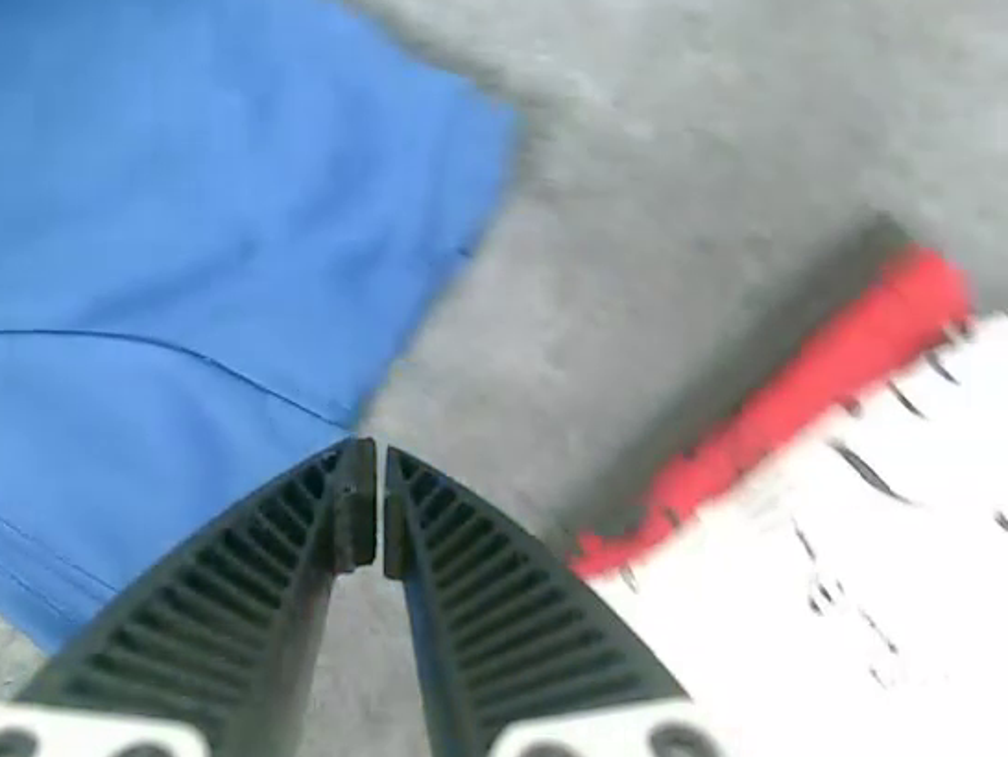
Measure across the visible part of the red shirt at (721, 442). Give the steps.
True size ≈ 14.3 cm
Edges: (580, 547), (958, 270)
Size in pixels = √((958 − 580)² + (547 − 270)²) = 469 px
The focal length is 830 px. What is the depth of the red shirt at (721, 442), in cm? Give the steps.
Distance from the camera = focal length × true size ÷ size in pixels = 830 × 14.3 ÷ 469 = 25.3 cm
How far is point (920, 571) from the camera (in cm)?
24.7
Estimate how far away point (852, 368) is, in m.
0.255
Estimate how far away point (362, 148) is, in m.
0.253
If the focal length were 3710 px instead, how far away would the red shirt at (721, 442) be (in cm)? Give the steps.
Distance from the camera = focal length × true size ÷ size in pixels = 3710 × 14.3 ÷ 469 = 113.1 cm
